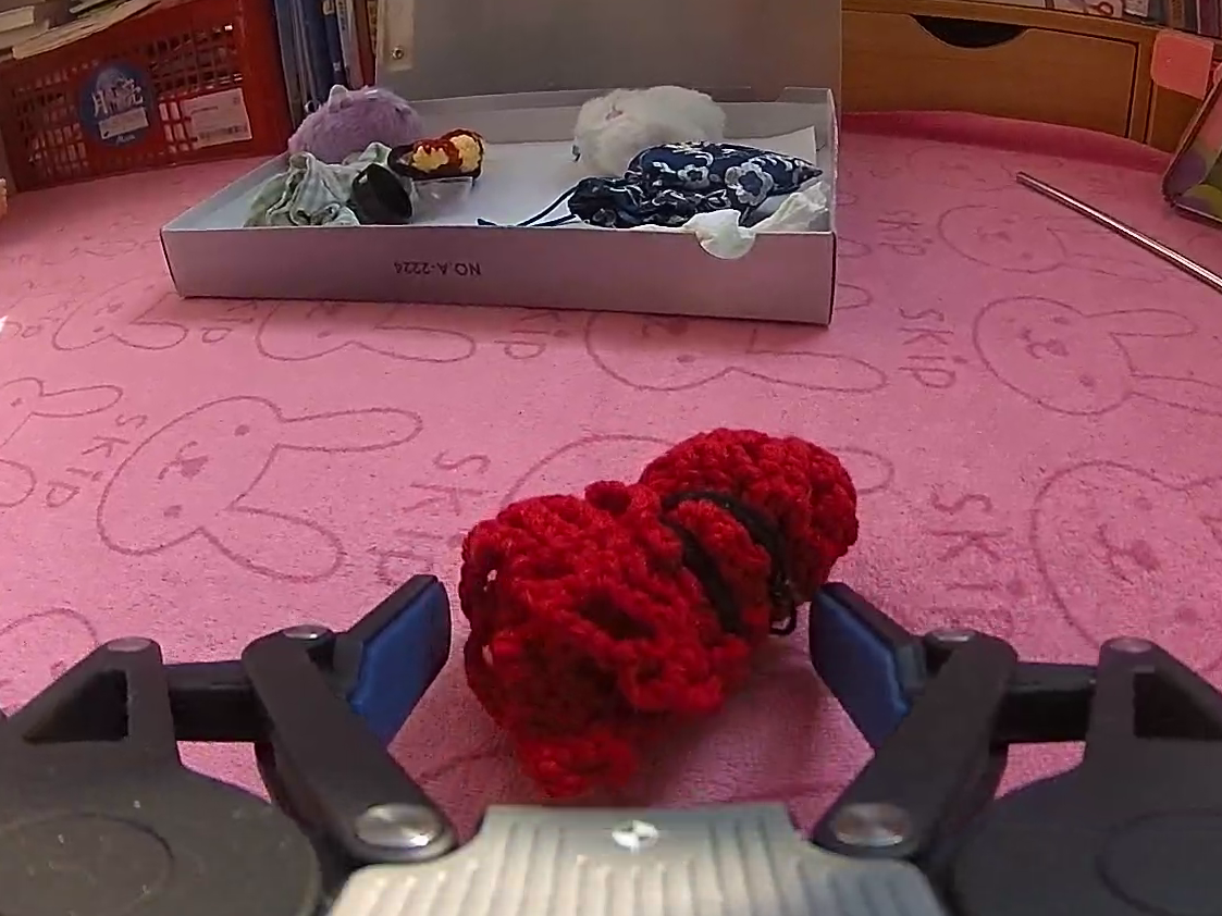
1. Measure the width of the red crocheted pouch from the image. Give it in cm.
4.2 cm
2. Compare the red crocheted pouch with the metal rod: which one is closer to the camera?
The red crocheted pouch
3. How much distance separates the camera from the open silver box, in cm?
29.7 cm
